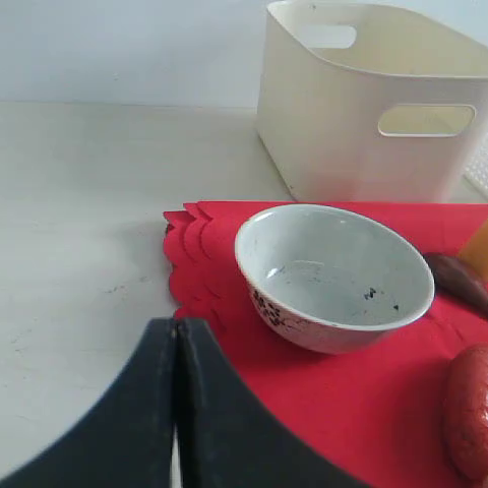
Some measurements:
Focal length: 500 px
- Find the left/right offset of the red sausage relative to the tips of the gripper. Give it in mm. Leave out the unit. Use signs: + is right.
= 159
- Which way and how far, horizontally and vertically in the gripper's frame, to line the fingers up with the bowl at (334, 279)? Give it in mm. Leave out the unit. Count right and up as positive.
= [116, -98]
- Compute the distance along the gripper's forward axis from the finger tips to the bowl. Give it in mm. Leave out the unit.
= 231
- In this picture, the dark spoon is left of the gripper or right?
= right
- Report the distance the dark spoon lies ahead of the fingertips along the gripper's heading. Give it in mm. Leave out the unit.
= 236
